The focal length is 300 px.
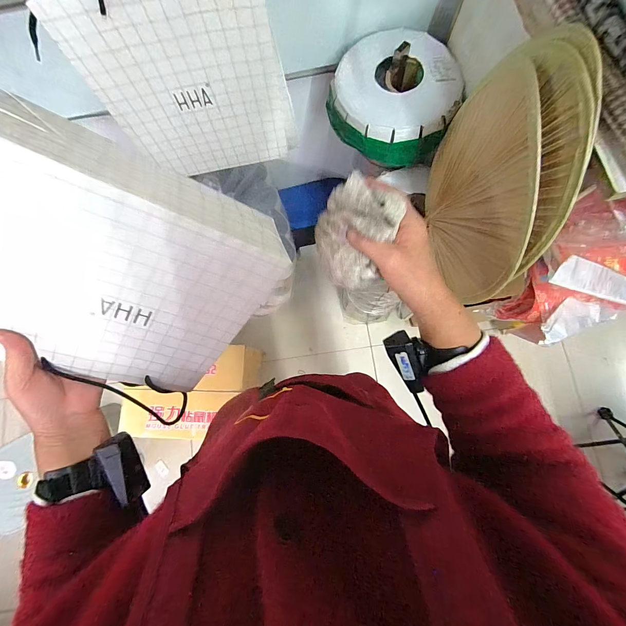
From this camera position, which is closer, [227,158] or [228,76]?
[228,76]

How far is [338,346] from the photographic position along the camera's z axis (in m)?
1.317

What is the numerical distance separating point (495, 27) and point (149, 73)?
0.561 m

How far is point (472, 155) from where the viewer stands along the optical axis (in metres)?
0.460

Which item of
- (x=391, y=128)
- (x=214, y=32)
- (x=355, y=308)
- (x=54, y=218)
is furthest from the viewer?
(x=355, y=308)

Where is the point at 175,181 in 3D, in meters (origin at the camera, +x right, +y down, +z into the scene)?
(-0.117, -0.111, 0.256)

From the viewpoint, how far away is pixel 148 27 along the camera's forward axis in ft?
1.044

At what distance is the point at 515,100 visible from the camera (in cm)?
35.3

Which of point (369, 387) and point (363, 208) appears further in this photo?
point (369, 387)

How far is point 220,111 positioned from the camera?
42.4cm

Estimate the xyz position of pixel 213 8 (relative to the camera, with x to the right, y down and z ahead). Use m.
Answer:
(-0.103, -0.316, 0.314)

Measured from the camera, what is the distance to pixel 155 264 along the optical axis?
0.252 m

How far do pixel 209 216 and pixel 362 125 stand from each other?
1.549ft

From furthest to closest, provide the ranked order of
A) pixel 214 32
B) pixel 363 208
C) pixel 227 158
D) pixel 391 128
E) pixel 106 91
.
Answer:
pixel 391 128 > pixel 227 158 > pixel 106 91 > pixel 214 32 > pixel 363 208

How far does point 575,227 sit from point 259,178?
0.797 meters

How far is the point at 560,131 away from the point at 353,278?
291 millimetres

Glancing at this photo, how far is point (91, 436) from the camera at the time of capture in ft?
1.102

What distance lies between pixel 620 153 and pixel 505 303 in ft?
0.984

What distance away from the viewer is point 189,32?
1.080ft

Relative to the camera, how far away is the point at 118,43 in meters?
0.326

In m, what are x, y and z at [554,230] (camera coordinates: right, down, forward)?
(0.300, -0.102, 0.376)

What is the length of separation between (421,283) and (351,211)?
0.100 m

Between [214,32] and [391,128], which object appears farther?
[391,128]
